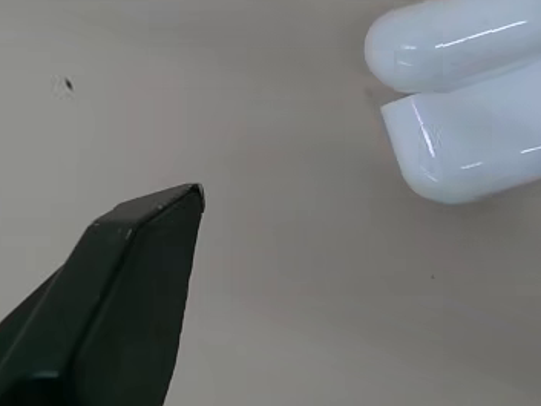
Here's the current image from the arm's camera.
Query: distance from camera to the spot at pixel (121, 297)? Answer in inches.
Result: It's about 2.8 inches away.
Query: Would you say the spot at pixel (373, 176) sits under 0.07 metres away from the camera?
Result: no
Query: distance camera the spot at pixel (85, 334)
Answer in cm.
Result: 6.4 centimetres, roughly.
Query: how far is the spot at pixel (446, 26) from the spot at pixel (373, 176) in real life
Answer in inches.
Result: Roughly 1.7 inches in a straight line.
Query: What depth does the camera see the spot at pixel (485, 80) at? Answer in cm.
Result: Looks like 14.0 centimetres.
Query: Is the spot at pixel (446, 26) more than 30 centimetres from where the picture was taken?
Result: no
